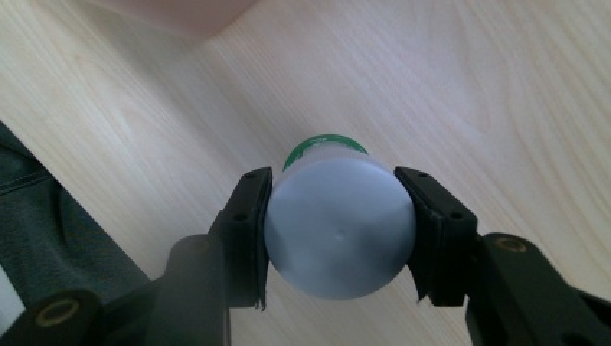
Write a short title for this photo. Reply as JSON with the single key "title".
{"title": "Robot Gripper at Work Over a Wooden Surface"}
How far does the camera sit from the small bottle located at [339, 227], in cm? No need to be exact.
roughly 8 centimeters
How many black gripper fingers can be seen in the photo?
Two fingers
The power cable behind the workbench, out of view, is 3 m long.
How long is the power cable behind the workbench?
3 m
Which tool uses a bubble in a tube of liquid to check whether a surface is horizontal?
A spirit level uses a bubble in liquid to check whether a surface is horizontal.
Less than 8.1 centimeters between the lens and pixel [118, 134]?
no
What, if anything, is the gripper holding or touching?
The gripper is holding a round, pale grey-topped object with a green edge showing behind it.
